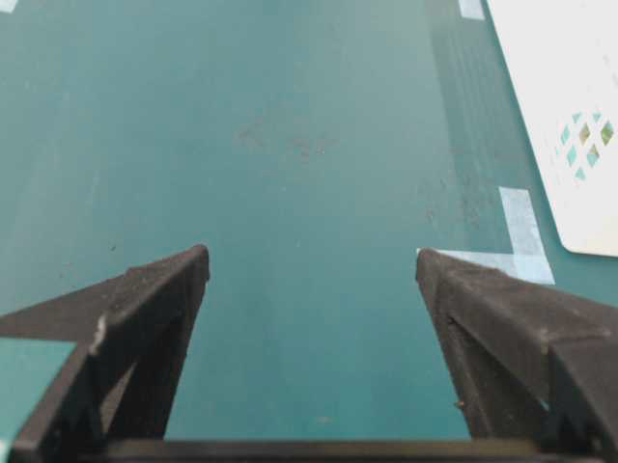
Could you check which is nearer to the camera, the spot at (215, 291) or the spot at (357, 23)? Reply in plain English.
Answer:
Depth-wise, of the spot at (215, 291) and the spot at (357, 23), the nearer is the spot at (215, 291).
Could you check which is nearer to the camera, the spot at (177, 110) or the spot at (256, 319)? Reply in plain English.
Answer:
Depth-wise, of the spot at (177, 110) and the spot at (256, 319), the nearer is the spot at (256, 319).
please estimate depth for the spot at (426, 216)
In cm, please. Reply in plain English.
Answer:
The scene depth at the spot at (426, 216) is 33.9 centimetres.
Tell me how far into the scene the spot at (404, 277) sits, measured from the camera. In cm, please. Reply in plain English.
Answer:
Along the camera's viewing axis, the spot at (404, 277) is 31.1 centimetres out.
